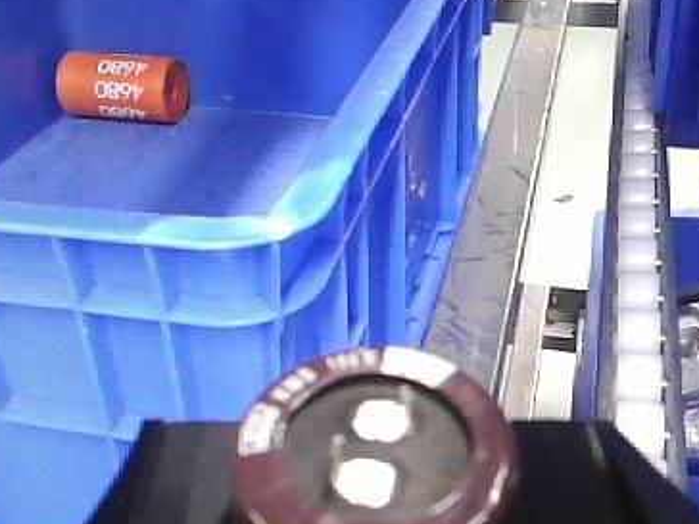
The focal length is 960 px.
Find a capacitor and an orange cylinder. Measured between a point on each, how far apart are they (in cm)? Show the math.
Capacitor: at (375, 467), depth ≈ 9.4 cm
Orange cylinder: at (125, 89), depth ≈ 67.1 cm
Offset across the image ≈ 21.5 cm
Depth offset = 67.1 - 9.4 = 57.7 cm
Total distance = √(offset across the image² + depth offset²) = √(21.5² + 57.7²) = 61.6 cm
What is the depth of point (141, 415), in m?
0.294
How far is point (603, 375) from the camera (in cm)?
47.5
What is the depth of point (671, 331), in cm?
49.1
